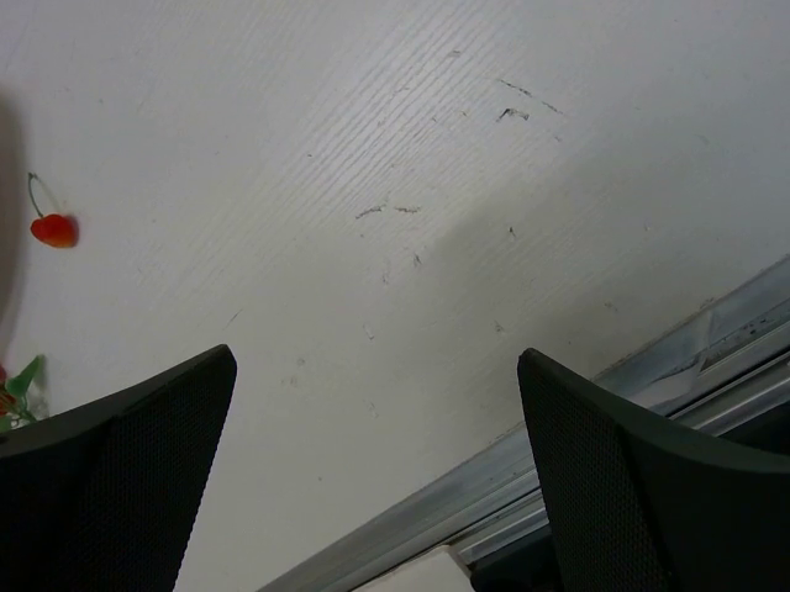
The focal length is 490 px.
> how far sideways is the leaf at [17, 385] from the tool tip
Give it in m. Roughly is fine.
0.29 to the left
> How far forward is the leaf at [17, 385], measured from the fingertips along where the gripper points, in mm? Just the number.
103
